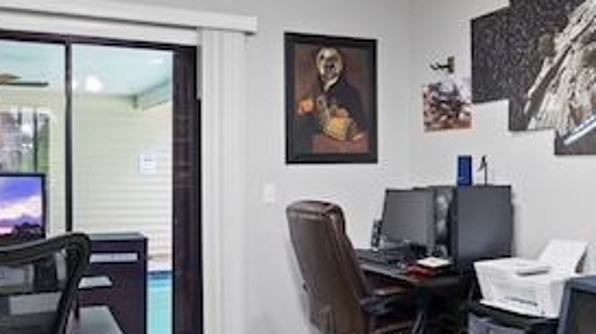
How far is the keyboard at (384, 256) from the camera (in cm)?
385.2
